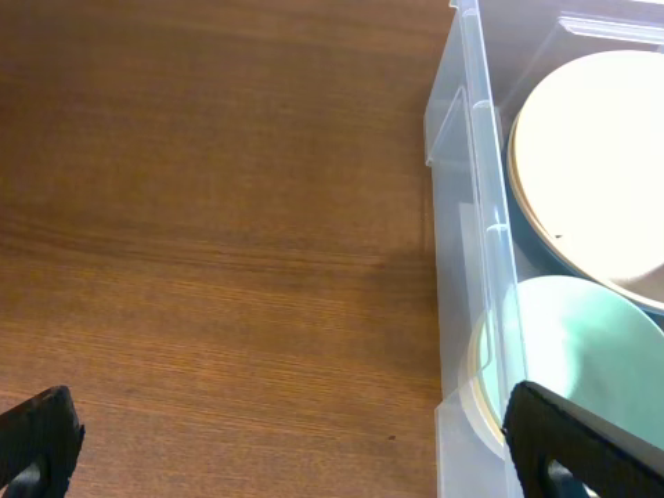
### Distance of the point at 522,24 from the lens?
About 37.5 cm.

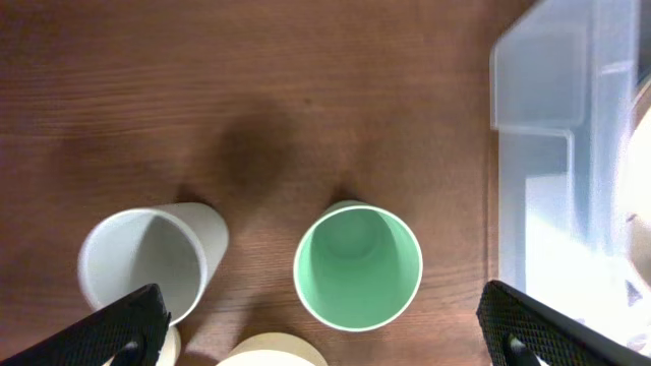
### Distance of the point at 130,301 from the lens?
About 8.0 cm.

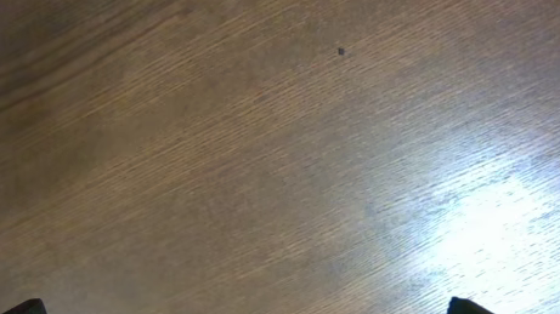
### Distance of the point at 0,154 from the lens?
About 26.0 cm.

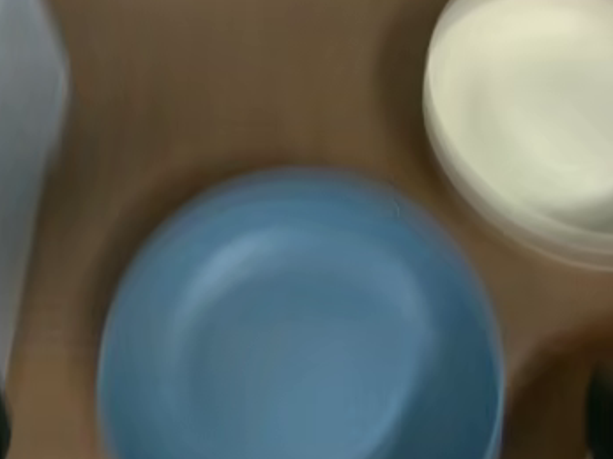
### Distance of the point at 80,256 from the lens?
About 35.4 cm.

